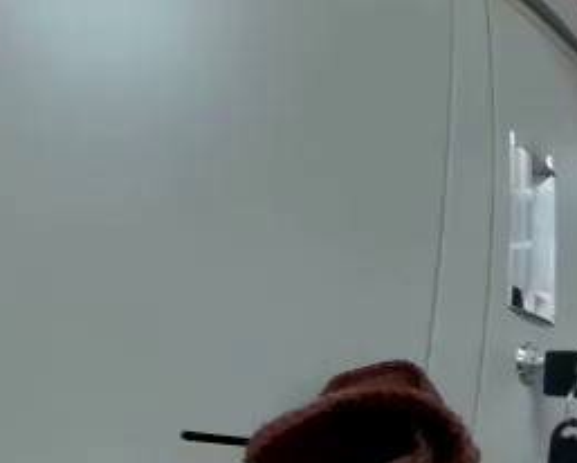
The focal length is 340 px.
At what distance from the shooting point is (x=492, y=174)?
15.8cm

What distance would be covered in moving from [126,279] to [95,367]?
2.7 cm

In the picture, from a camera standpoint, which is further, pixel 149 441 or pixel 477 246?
pixel 477 246

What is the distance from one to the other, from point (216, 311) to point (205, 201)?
0.117 feet

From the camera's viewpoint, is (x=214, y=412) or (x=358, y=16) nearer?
(x=214, y=412)

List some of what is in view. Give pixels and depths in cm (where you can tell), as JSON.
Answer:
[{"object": "pale grey locker door", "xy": [138, 178], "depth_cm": 10.9}, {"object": "reddish-brown knitted cloth", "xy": [367, 441]}]

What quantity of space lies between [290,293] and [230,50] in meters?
0.10

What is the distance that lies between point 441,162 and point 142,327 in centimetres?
13.8

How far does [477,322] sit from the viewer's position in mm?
129

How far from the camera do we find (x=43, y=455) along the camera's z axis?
77mm

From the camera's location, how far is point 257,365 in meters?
0.10

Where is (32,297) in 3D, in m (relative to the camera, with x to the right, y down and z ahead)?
(-0.076, 0.016, 0.090)

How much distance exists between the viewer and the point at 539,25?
0.777 ft

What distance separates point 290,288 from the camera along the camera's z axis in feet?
0.37

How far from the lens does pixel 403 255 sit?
0.418 ft

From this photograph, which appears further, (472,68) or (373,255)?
(472,68)

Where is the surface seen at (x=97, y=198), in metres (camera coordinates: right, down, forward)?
(-0.059, -0.012, 0.104)

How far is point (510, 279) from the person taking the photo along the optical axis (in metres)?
0.14
